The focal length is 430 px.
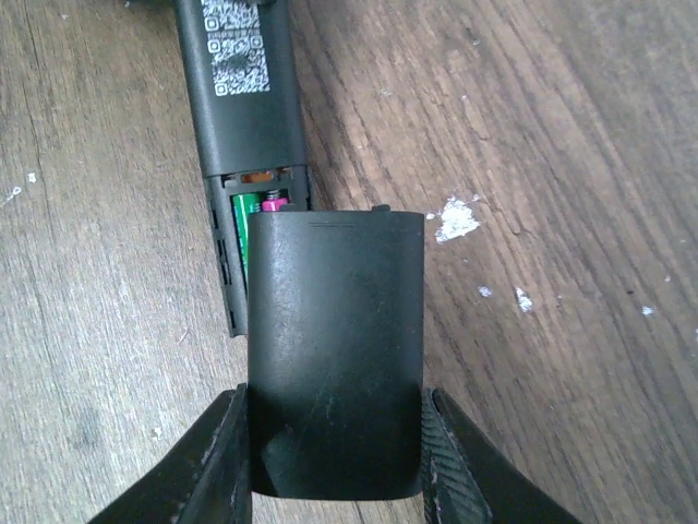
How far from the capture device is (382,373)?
0.087 meters

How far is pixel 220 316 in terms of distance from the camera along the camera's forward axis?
174 millimetres

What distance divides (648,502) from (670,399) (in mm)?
41

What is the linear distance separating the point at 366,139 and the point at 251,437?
0.484ft

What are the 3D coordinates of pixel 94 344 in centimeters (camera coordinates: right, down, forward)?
(-10.2, 3.3, 17.1)

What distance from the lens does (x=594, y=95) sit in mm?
195

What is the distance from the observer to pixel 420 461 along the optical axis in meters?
0.062

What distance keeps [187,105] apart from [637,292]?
21.2cm

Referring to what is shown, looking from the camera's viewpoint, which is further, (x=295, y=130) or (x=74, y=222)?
(x=74, y=222)

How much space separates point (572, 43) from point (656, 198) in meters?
0.082

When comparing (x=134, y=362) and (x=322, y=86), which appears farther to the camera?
(x=322, y=86)

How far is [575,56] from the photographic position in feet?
0.651

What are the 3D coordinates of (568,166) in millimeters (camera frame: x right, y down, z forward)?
(99, -42, 188)

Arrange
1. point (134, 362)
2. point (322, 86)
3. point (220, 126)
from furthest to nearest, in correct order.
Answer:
point (322, 86) → point (134, 362) → point (220, 126)

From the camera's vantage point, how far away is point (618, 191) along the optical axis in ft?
0.612

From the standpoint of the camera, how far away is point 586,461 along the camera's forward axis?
0.545 ft

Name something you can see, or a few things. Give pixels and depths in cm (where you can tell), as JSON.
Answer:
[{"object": "green battery", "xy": [242, 224]}, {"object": "black battery cover", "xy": [333, 349], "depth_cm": 8.7}]

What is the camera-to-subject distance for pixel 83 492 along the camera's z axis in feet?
0.527
